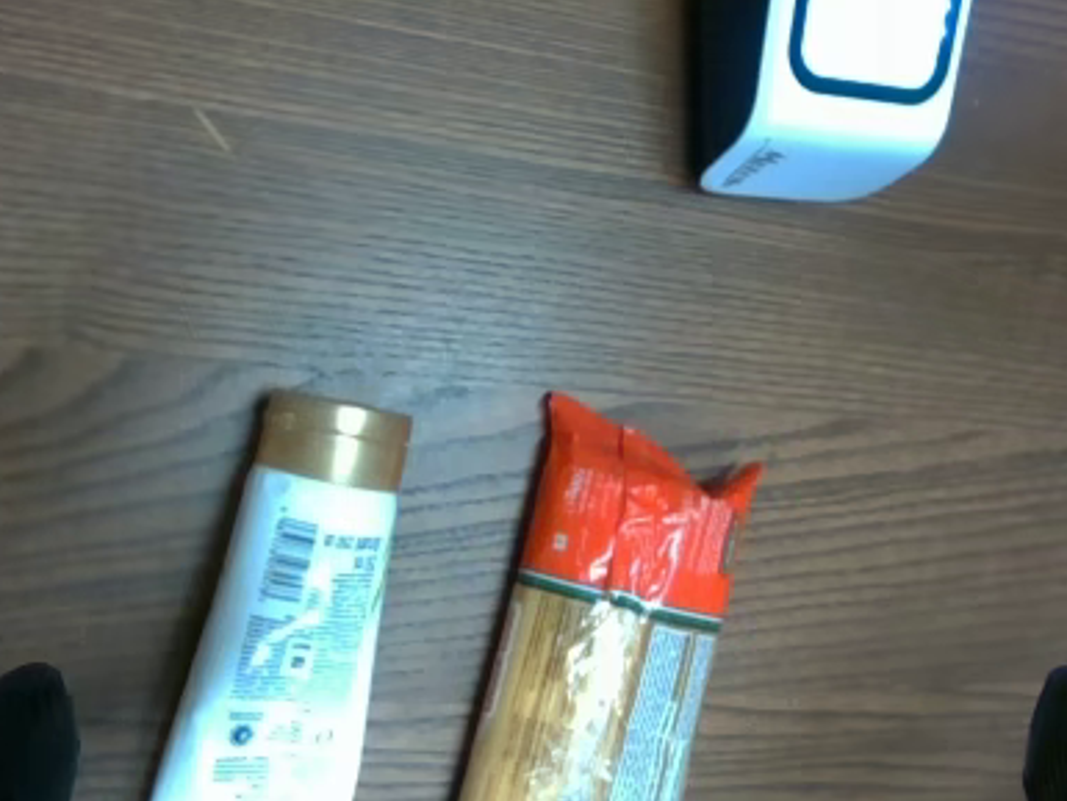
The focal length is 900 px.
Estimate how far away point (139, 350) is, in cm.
30.9
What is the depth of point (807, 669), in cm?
39.2
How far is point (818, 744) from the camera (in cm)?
39.2
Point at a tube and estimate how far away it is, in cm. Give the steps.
Location: (253, 785)
Opposite edges: (202, 638), (369, 680)
Apparent size = √((369 - 202)² + (680 - 638)²) = 172 px
True size ≈ 5.5 cm
Distance from the camera = focal length · true size / apparent size = 900 · 5.5 / 172 = 28.8 cm
